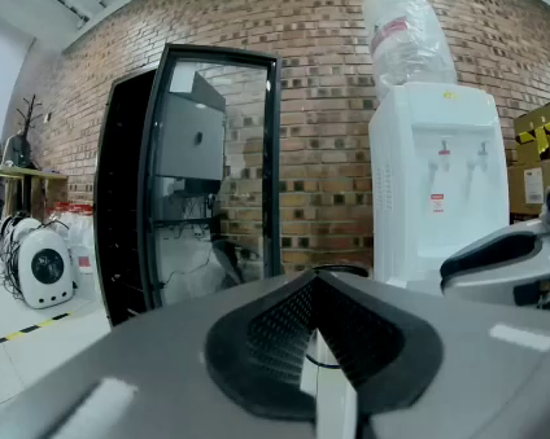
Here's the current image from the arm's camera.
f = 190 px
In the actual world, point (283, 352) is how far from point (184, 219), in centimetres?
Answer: 50.5cm
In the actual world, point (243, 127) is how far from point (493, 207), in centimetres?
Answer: 69.9cm
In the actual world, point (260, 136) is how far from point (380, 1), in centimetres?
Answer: 61.0cm
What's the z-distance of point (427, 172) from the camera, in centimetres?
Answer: 33.3cm
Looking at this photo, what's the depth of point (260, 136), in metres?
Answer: 0.529m
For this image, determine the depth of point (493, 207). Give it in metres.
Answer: 0.295m
